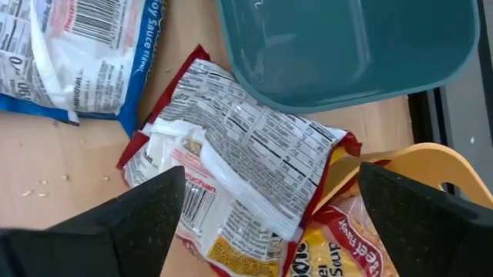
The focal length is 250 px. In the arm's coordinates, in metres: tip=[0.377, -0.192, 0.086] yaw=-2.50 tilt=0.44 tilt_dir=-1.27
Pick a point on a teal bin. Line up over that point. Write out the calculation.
Teal bin: pixel (347, 46)
Where the gripper would land: (256, 175)
Error right in the picture ~ 0.093 m
Error up in the picture ~ 0.105 m
Picture right, in the arm's axes = (cos(yaw), sin(yaw)) = (cos(-2.50), sin(-2.50)) = (-0.801, -0.598)
Picture up, in the arm's axes = (-sin(yaw), cos(yaw)) = (0.598, -0.801)
Move = error right * picture right + error up * picture up = 0.093 * (-0.801, -0.598) + 0.105 * (0.598, -0.801) = (-0.012, -0.140) m
Goal = tip + move = (0.377, -0.192) + (-0.012, -0.140) = (0.365, -0.332) m
Distance to move = sqrt((-0.012)**2 + (-0.140)**2) = 0.141 m
Lined up before moving (within 0.02 m)? 0.141 >= 0.02, so no
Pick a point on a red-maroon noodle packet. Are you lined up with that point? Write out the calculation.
Red-maroon noodle packet: pixel (255, 146)
Where the gripper would land: (256, 175)
Error right in the picture ~ -0.001 m
Error up in the picture ~ 0.016 m
Picture right, in the arm's axes = (cos(yaw), sin(yaw)) = (cos(-2.50), sin(-2.50)) = (-0.801, -0.598)
Picture up, in the arm's axes = (-sin(yaw), cos(yaw)) = (0.598, -0.801)
Move = error right * picture right + error up * picture up = -0.001 * (-0.801, -0.598) + 0.016 * (0.598, -0.801) = (0.010, -0.012) m
Goal = tip + move = (0.377, -0.192) + (0.010, -0.012) = (0.387, -0.204) m
Distance to move = sqrt(0.010**2 + (-0.012)**2) = 0.016 m
Lined up (within 0.02 m)? 0.016 < 0.02, so yes
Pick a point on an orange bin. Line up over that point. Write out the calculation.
Orange bin: pixel (439, 166)
Where the gripper would land: (256, 175)
Error right in the picture ~ 0.122 m
Error up in the picture ~ 0.003 m
Picture right, in the arm's axes = (cos(yaw), sin(yaw)) = (cos(-2.50), sin(-2.50)) = (-0.801, -0.598)
Picture up, in the arm's axes = (-sin(yaw), cos(yaw)) = (0.598, -0.801)
Move = error right * picture right + error up * picture up = 0.122 * (-0.801, -0.598) + 0.003 * (0.598, -0.801) = (-0.096, -0.075) m
Goal = tip + move = (0.377, -0.192) + (-0.096, -0.075) = (0.281, -0.267) m
Distance to move = sqrt((-0.096)**2 + (-0.075)**2) = 0.122 m
Lined up before moving (within 0.02 m)? 0.122 >= 0.02, so no
